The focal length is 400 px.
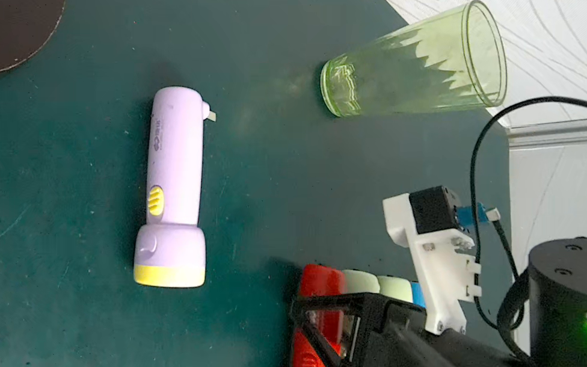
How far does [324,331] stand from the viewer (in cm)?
33.6

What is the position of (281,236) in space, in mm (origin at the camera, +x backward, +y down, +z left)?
(-376, 43, 14)

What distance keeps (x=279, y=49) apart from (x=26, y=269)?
0.926 feet

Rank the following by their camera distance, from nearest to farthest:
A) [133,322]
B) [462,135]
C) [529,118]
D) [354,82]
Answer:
[133,322], [354,82], [462,135], [529,118]

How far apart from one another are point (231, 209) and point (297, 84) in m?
0.14

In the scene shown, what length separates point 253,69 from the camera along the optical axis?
35.9cm

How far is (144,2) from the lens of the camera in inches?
10.63

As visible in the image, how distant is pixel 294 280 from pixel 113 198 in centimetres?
19.1

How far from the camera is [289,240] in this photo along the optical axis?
0.39m

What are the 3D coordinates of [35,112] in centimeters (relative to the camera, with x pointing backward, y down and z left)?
(-21.0, -3.8, 15.3)

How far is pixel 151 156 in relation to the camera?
0.25 meters

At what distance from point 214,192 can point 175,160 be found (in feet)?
0.23

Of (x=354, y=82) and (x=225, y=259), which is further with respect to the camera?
(x=354, y=82)

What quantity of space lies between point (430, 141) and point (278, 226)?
330 mm

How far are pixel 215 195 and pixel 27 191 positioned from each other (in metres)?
0.14

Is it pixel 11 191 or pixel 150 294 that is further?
pixel 150 294

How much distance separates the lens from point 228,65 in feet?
1.10

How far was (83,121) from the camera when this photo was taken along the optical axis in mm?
234

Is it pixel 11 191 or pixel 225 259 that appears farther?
pixel 225 259

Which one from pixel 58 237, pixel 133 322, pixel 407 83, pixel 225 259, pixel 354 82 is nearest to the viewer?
pixel 58 237

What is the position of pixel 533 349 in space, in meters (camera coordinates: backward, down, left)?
(-0.245, 0.072, -0.110)

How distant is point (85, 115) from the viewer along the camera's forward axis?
235 millimetres

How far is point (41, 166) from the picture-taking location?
0.699 feet
